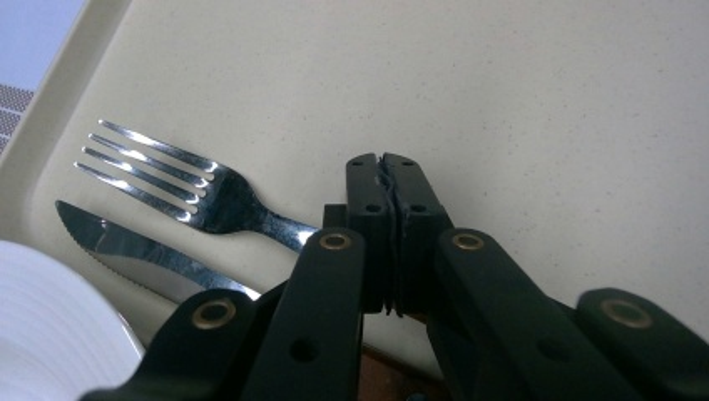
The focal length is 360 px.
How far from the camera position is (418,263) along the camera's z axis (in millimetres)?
81

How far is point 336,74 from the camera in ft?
0.421

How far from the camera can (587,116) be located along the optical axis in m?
0.102

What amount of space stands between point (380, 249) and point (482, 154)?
0.156 ft

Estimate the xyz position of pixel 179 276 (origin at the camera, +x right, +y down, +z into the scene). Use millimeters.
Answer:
(-59, 26, 122)

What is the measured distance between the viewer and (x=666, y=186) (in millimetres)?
92

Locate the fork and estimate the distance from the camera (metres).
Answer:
(196, 189), 0.131 metres

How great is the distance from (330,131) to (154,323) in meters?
0.087

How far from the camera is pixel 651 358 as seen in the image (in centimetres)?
5.0

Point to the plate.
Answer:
(49, 333)

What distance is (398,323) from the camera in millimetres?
98

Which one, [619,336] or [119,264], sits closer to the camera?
[619,336]

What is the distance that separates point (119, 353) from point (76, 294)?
0.072ft

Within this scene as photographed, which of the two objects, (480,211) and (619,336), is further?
(480,211)

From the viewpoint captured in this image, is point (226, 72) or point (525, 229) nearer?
point (525, 229)

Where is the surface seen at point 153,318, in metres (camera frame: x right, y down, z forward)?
(-0.068, 0.039, 0.121)

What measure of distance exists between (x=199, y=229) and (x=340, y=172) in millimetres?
52

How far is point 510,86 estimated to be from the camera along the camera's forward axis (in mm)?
111

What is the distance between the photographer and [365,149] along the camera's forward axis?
11.8cm
